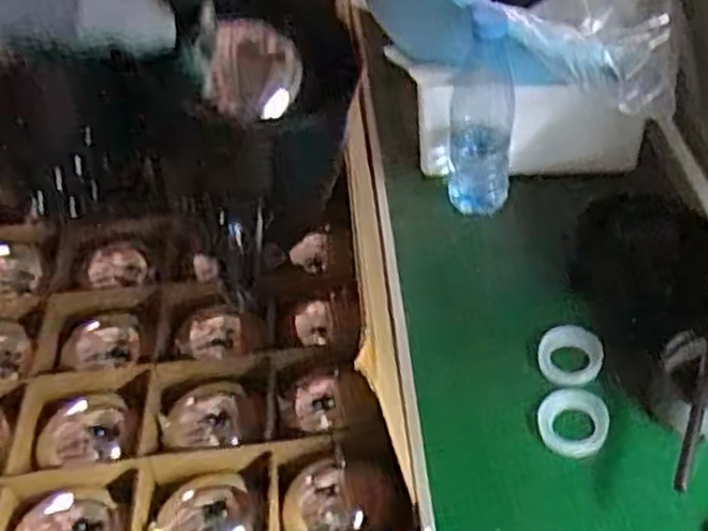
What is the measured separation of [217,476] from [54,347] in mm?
246

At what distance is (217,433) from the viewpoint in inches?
31.14

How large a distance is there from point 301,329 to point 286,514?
0.216m

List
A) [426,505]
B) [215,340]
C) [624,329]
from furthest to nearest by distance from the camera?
[215,340], [624,329], [426,505]

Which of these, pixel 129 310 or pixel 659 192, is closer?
pixel 659 192

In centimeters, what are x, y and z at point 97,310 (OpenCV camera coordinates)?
(-25.9, 4.8, 89.9)

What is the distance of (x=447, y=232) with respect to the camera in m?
0.845

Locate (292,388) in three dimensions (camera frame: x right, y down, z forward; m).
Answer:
(-0.056, 0.120, 0.801)

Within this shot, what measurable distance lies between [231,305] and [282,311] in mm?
53

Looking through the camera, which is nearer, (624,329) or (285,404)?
(624,329)

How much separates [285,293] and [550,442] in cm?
34.7

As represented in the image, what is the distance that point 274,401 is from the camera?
0.798 m

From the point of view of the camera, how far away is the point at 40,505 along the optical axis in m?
0.720

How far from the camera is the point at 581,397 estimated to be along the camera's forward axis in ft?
2.199

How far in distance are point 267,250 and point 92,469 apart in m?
0.299

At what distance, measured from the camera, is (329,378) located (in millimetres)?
801

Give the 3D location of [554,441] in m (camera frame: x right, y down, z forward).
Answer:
(0.168, 0.148, 0.655)

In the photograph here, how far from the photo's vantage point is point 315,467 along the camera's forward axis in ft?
2.392

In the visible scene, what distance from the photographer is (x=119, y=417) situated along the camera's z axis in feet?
2.636

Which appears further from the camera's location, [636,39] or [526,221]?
[526,221]

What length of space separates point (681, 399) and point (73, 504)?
1.706 ft

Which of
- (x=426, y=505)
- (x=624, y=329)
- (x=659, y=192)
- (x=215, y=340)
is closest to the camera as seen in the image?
(x=426, y=505)

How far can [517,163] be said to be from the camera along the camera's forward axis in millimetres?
888
